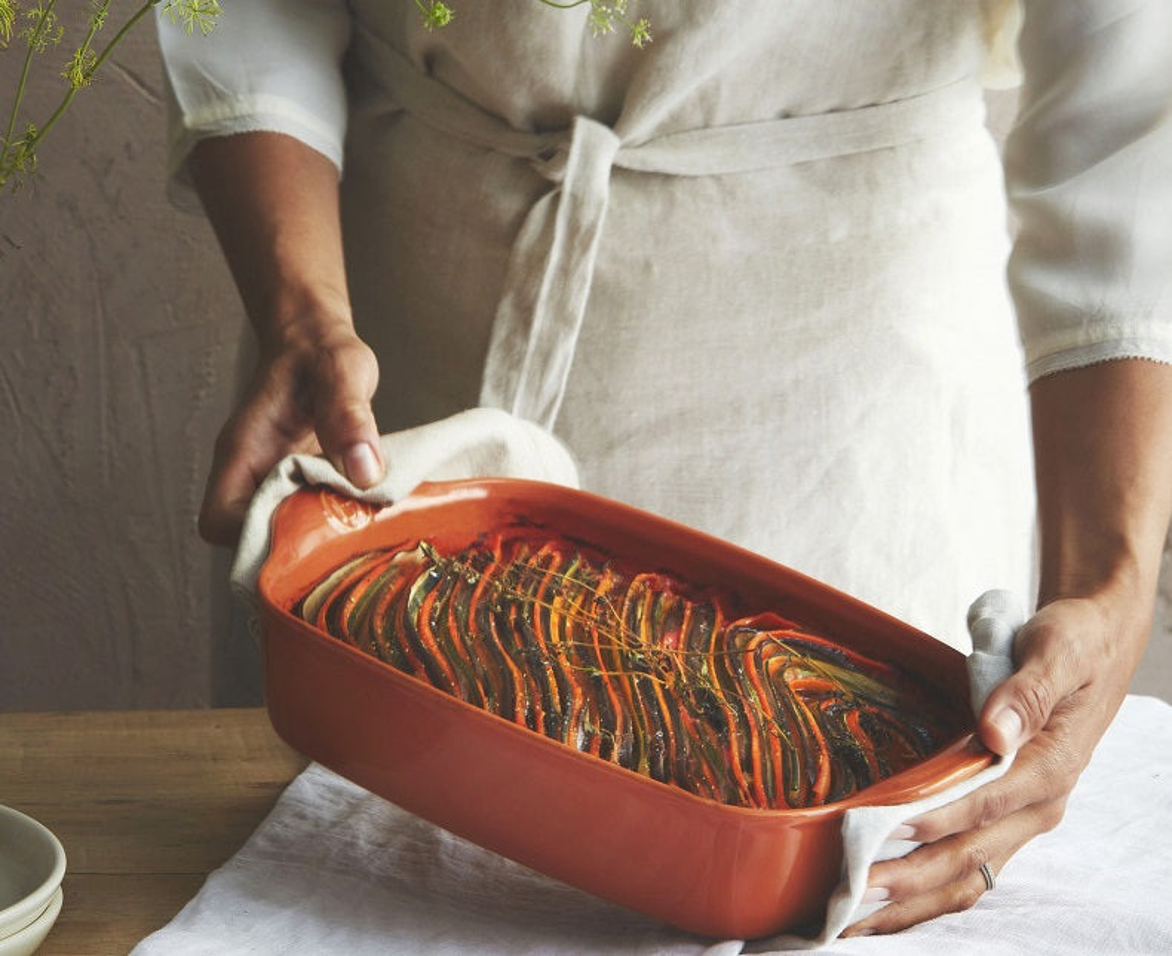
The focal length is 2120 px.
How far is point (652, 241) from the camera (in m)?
1.353
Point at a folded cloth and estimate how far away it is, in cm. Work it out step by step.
Pixel: (886, 820)
Edge pixels: (812, 947), (1019, 606)
Apparent size = √((1019 − 812)² + (947 − 606)²) = 399 px
True size ≈ 17.8 cm
Depth = focal length × true size ÷ apparent size = 2120 × 17.8 ÷ 399 = 94.6 cm
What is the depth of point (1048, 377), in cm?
122.8
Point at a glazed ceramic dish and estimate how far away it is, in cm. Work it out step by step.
Pixel: (545, 771)
Edge pixels: (266, 610), (942, 788)
Apparent size = √((942 − 266)² + (788 − 610)²) = 699 px
True size ≈ 31.2 cm
Depth = focal length × true size ÷ apparent size = 2120 × 31.2 ÷ 699 = 94.6 cm
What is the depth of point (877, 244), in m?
1.355
